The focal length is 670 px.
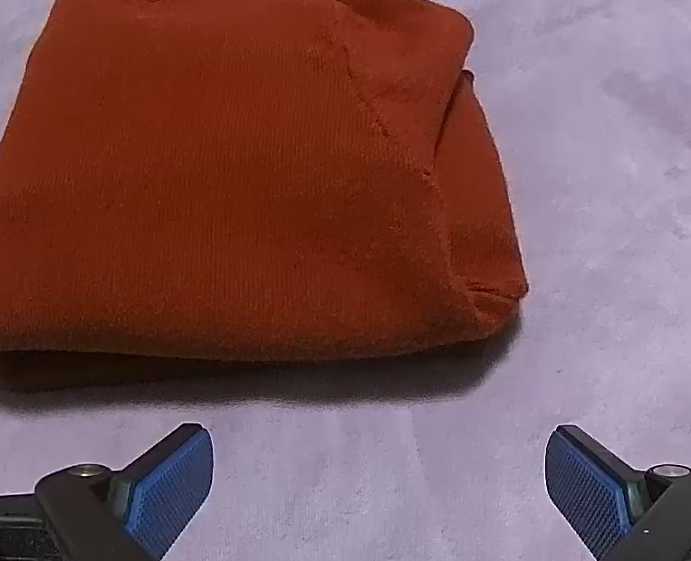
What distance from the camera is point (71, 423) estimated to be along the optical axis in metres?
0.26

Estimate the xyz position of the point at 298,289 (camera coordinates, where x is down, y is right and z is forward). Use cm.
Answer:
(0.3, -1.7, 24.5)

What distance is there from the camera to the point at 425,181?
0.25 metres

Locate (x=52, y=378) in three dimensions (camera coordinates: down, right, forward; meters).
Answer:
(0.041, -0.122, 0.261)

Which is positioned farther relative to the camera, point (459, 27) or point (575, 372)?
point (459, 27)

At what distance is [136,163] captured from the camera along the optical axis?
0.26 m

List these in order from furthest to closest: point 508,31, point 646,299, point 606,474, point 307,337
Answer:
1. point 508,31
2. point 646,299
3. point 307,337
4. point 606,474

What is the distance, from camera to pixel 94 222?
0.25 metres

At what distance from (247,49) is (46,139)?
0.10m

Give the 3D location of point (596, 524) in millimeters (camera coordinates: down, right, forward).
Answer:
(41, 41, 102)

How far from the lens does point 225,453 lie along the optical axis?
0.25 m

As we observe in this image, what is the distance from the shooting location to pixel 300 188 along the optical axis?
0.26 metres

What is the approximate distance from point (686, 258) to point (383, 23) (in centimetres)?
19.7

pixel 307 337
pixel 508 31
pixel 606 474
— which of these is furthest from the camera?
pixel 508 31

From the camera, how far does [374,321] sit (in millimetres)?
242

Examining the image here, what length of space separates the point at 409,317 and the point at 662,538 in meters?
0.17

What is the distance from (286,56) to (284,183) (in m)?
0.09

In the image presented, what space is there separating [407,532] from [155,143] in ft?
0.60

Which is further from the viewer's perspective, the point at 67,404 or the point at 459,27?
the point at 459,27

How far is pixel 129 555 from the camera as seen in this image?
0.234 ft

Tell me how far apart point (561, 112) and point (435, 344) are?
0.561 ft

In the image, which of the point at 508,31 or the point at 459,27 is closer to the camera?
the point at 459,27

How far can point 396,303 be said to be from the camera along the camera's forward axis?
24.2cm
